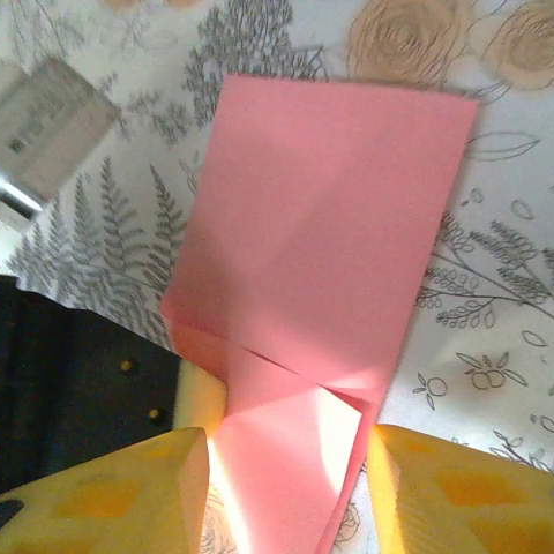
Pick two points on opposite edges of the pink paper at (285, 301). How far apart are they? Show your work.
Physical size ≈ 15.0 cm
Edges: (230, 477), (354, 84)
Apparent size = √((354 − 230)² + (477 − 84)²) = 412 px
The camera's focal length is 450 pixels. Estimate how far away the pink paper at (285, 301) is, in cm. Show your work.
Distance = focal length × physical size ÷ apparent size = 450 × 15.0 ÷ 412 = 16.4 cm
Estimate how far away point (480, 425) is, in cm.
13.2
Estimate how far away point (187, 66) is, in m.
0.19
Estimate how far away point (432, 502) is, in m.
0.06
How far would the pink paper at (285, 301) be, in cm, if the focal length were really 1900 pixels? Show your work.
Distance = focal length × physical size ÷ apparent size = 1900 × 15.0 ÷ 412 = 69.2 cm
